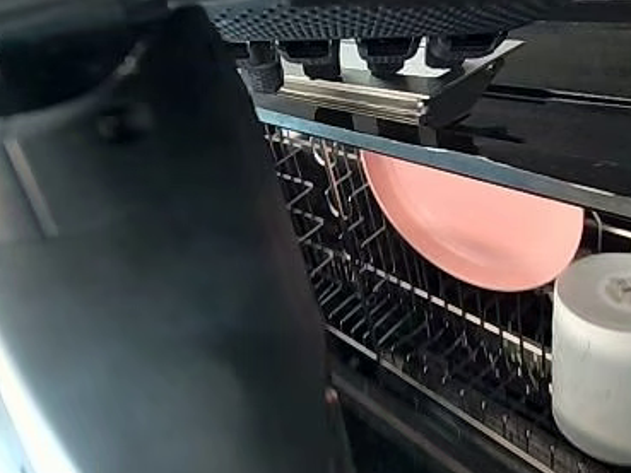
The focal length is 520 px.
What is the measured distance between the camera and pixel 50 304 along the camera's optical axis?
52mm

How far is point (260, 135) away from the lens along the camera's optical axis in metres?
0.062

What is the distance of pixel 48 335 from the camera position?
0.054 meters

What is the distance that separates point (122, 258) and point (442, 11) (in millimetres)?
52

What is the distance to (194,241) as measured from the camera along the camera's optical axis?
0.054m

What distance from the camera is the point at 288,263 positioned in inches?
2.54

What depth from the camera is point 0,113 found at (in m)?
0.050

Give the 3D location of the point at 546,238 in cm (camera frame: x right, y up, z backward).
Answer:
(17.1, -0.2, -37.3)

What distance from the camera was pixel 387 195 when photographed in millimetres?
478

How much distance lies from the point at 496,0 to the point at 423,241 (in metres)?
0.418

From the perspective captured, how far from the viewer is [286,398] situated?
0.067m

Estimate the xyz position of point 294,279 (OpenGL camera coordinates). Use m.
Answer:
(-0.003, -0.006, -0.066)

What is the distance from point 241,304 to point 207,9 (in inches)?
1.34

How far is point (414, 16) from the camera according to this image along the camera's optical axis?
7.2 cm

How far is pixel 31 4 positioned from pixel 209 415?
0.154 feet

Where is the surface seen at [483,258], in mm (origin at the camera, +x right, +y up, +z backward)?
(141, -20, -429)

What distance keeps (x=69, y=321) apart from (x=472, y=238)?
41.3cm

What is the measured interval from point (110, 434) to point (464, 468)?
10.82 inches
